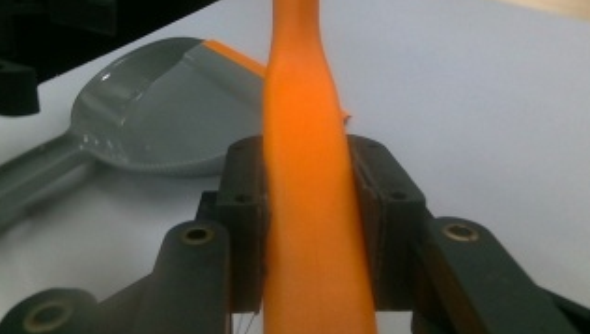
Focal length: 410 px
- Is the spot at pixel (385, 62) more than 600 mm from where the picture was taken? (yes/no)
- No
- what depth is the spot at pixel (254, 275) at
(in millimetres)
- The spot at pixel (254, 275) sits about 76 mm away.
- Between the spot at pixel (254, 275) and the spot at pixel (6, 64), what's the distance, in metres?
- Close to 0.14 m.
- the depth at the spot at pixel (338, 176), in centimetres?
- About 9 cm.
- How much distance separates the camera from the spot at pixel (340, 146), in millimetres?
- The depth is 91 mm.
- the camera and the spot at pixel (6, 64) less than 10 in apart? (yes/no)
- Yes
